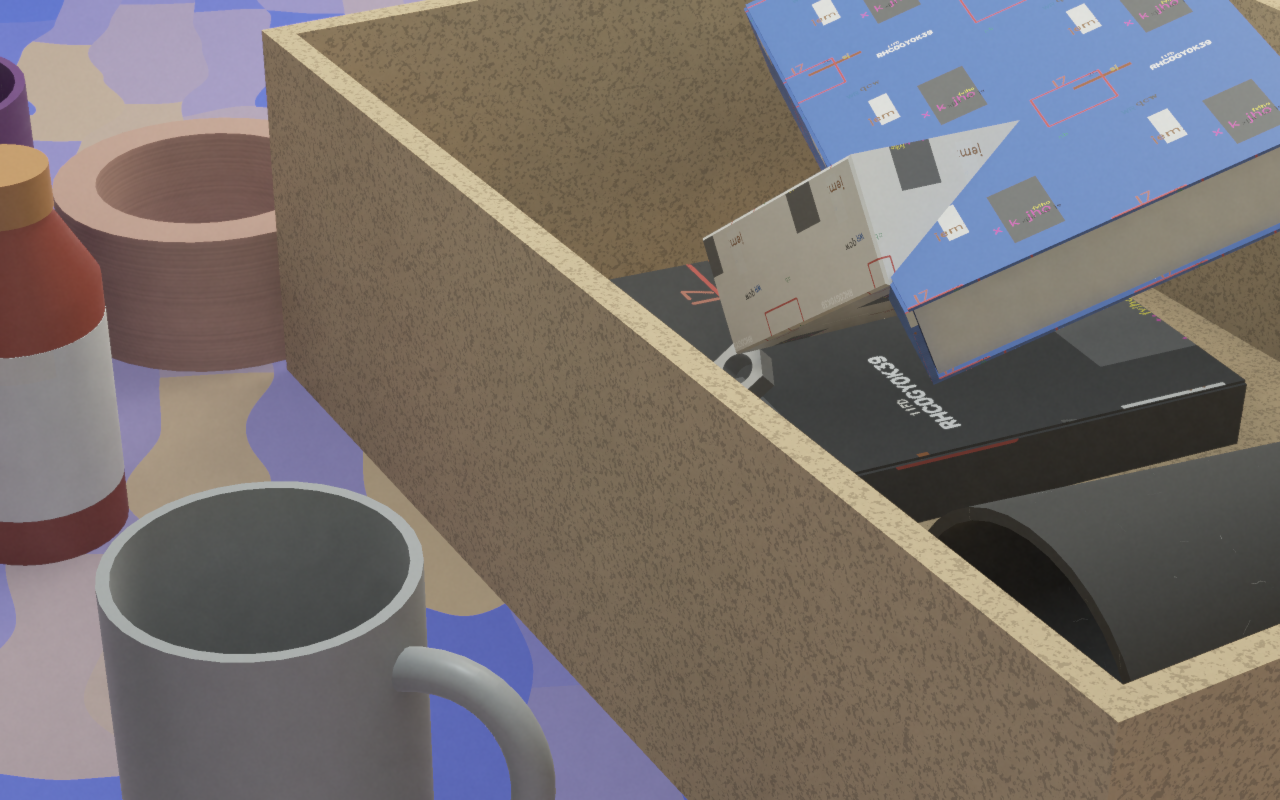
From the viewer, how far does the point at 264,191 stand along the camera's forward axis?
827mm

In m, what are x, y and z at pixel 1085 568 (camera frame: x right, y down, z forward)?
(0.091, 0.034, 0.466)

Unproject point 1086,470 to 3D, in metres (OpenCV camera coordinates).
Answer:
(0.137, 0.022, 0.701)

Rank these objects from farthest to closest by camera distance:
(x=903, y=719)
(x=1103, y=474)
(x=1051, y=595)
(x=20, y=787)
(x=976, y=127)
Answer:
(x=1103, y=474)
(x=976, y=127)
(x=20, y=787)
(x=1051, y=595)
(x=903, y=719)

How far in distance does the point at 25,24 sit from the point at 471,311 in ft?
1.683

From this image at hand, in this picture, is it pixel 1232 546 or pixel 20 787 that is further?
pixel 20 787

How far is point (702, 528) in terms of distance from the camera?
1.740 feet

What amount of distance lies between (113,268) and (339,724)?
0.302 m

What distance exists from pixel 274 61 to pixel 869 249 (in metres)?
0.207

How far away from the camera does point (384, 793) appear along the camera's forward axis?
0.512m

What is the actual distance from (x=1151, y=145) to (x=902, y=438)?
0.122m

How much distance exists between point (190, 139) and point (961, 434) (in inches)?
12.14

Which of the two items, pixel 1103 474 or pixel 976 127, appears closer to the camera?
pixel 976 127

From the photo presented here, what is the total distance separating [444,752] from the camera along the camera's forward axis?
0.589m

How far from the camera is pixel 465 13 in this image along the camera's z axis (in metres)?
0.732

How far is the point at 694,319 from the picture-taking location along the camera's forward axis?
2.445ft

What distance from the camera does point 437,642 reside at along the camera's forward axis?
0.631 metres

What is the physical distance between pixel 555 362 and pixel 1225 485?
172 millimetres

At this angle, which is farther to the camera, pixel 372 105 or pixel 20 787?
pixel 372 105

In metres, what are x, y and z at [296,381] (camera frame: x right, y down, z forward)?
(-0.114, -0.006, 0.759)

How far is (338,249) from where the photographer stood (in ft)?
2.280

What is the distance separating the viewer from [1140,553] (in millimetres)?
473

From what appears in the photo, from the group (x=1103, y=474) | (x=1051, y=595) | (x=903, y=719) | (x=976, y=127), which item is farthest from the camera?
(x=1103, y=474)
